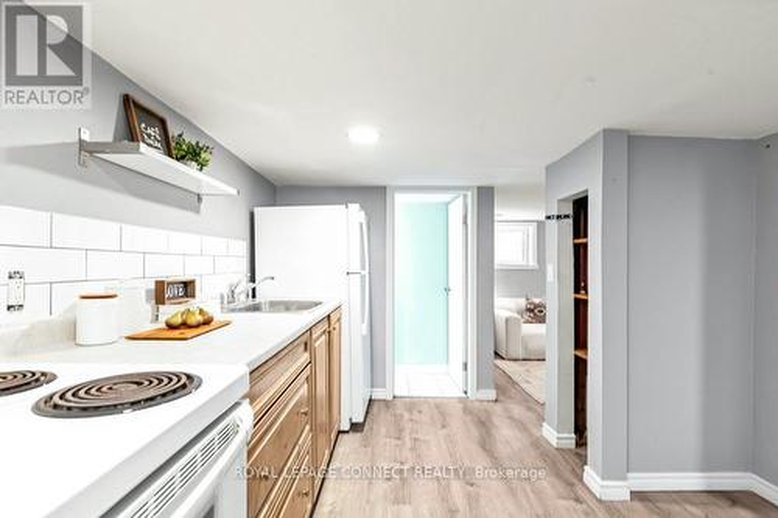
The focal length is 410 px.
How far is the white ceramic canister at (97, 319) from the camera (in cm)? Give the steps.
Opposite edges: (97, 293), (97, 345)
True size ≈ 17.6 cm
Apparent size = 345 - 293 = 52 px
Distance from the camera = focal length × true size / apparent size = 410 × 17.6 / 52 = 138.8 cm
